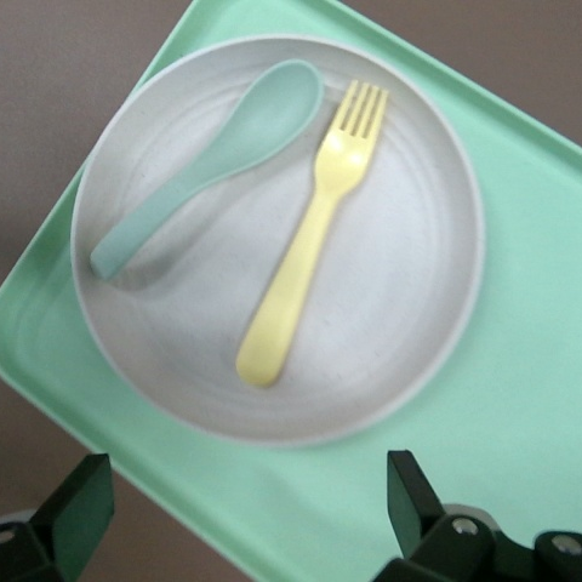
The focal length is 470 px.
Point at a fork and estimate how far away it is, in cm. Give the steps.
Position in the image: (309, 255)
Edges: (253, 384), (373, 84)
Size in the image = √((373 - 253)² + (384 - 84)²) = 323 px
True size ≈ 16.3 cm
Distance from the camera = focal length × true size / size in the image = 470 × 16.3 / 323 = 23.7 cm
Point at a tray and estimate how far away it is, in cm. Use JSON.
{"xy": [570, 365], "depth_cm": 23.2}
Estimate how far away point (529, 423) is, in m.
0.23
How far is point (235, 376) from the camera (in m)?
0.25
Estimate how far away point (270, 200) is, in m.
0.25
